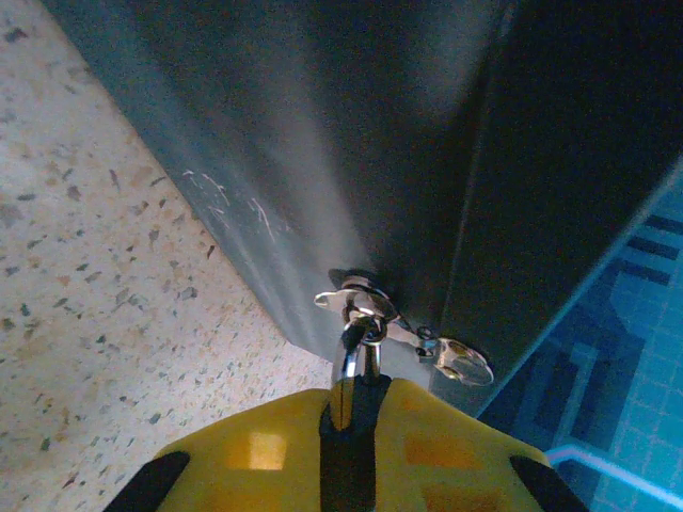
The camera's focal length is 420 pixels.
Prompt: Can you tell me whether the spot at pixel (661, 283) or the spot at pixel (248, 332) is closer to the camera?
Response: spot at pixel (248, 332)

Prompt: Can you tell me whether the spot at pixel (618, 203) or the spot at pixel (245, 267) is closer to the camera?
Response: spot at pixel (618, 203)

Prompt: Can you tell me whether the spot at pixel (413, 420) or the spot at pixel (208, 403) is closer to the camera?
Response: spot at pixel (413, 420)

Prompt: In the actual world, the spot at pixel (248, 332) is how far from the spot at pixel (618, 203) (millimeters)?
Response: 120

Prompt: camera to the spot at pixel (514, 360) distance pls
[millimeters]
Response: 80

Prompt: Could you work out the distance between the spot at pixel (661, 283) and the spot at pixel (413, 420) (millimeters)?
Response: 731

